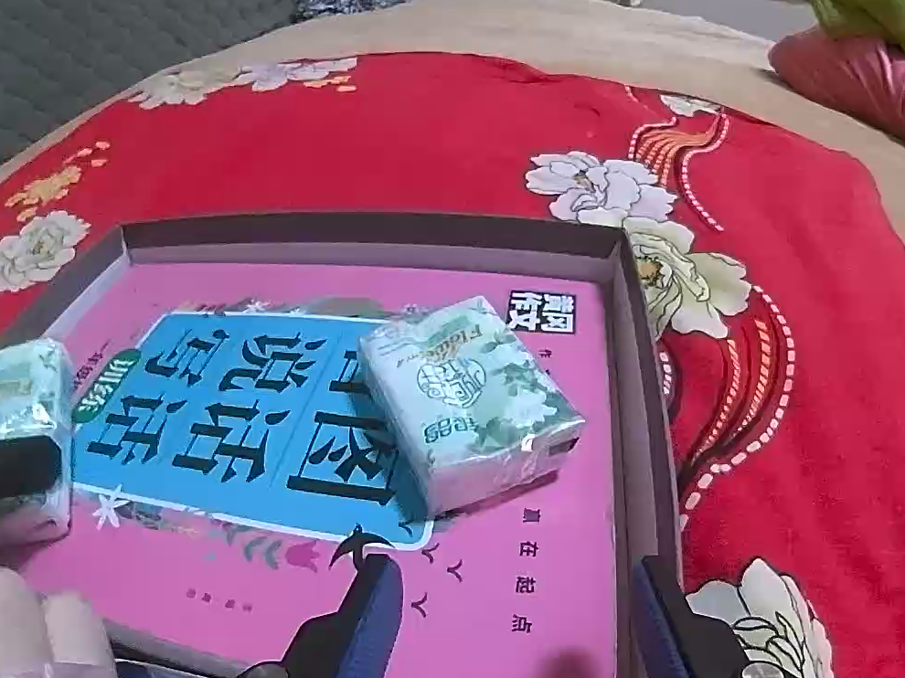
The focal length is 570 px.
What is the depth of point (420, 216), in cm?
27.0
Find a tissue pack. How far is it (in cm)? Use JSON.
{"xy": [482, 424], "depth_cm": 17.6}
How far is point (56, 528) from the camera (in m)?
0.151
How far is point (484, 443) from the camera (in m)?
0.171
